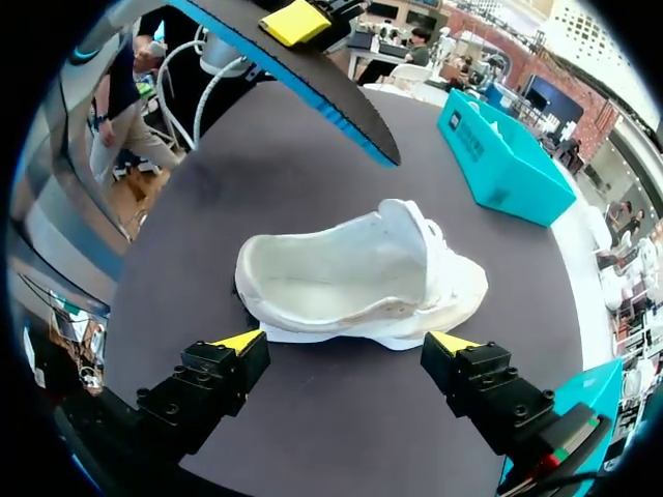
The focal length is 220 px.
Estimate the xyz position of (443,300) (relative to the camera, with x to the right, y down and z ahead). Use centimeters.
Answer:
(8.7, 4.1, 17.8)

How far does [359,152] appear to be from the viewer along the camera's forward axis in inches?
16.07

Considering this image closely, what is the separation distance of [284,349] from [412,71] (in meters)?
1.879

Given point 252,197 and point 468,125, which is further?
point 468,125

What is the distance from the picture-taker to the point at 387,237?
182 mm

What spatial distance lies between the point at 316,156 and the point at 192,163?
0.273m

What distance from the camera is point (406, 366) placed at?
8.96 inches

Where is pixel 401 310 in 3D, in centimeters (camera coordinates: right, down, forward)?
(4.1, 4.2, 15.7)

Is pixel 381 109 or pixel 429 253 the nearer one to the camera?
pixel 429 253

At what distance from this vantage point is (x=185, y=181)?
320 mm

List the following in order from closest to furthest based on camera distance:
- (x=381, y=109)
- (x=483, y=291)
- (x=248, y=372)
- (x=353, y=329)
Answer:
(x=248, y=372) < (x=353, y=329) < (x=483, y=291) < (x=381, y=109)

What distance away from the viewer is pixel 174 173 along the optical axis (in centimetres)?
32.9

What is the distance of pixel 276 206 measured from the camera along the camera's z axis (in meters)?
0.314

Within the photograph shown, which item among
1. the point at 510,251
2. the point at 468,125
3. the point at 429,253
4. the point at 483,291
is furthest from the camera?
the point at 468,125

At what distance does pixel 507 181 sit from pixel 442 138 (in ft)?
0.907

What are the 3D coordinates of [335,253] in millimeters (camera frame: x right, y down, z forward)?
(-11, -1, 205)

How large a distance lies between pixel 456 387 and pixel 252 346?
89 mm

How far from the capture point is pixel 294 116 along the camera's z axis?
0.466 meters

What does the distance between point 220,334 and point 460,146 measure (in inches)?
23.99

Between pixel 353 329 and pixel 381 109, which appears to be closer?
pixel 353 329

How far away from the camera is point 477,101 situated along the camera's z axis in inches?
18.08

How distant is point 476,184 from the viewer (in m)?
0.389

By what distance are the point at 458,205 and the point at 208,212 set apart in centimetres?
44.5
